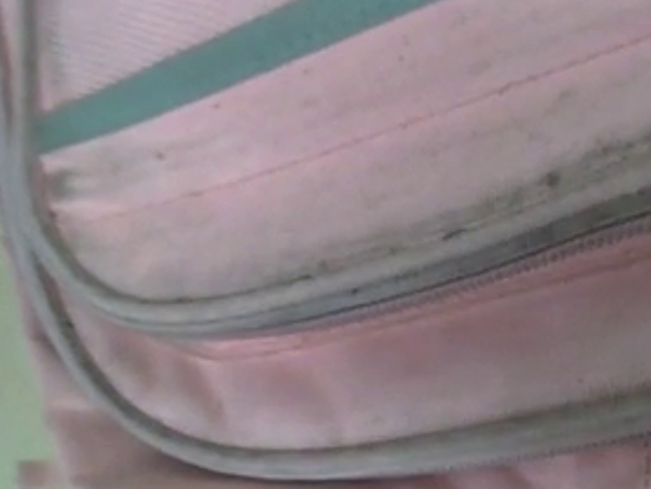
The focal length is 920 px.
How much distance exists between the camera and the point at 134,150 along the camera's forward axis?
20.5 centimetres

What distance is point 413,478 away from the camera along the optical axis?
17.4 cm

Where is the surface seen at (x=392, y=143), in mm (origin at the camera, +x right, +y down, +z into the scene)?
(13, -19, 174)

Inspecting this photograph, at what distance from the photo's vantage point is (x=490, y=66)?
0.168m

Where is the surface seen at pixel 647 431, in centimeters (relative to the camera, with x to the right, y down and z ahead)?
(5.5, 3.2, 15.2)

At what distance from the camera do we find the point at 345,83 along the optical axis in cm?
18.2

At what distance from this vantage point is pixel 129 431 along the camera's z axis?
20.5 cm

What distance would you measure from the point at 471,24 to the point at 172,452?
10.7 cm

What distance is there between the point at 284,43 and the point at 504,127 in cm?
5.0

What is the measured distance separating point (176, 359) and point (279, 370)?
26 mm

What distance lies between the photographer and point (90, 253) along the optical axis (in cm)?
21.2

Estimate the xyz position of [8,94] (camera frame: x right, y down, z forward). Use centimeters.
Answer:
(-7.9, -3.7, 23.7)

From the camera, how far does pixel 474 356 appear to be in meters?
0.165

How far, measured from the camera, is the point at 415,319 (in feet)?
0.567

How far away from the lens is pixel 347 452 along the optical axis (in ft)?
0.552

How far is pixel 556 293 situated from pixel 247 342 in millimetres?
63

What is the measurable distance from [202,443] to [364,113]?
0.076m
